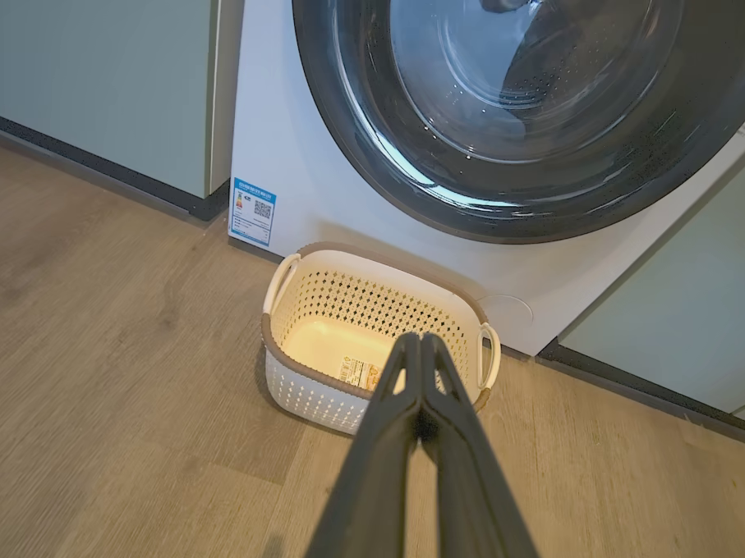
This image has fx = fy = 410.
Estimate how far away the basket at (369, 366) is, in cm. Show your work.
Physical span: about 25.1 cm
Endpoints: (345, 431), (405, 271)
Span in pixels = sqrt((405 - 345)^2 + (431 - 271)^2) = 171 px
Depth = focal length * physical span / span in pixels = 410 * 25.1 / 171 = 60.2 cm
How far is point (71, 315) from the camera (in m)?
0.540
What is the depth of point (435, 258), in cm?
66.1
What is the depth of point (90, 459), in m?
0.441
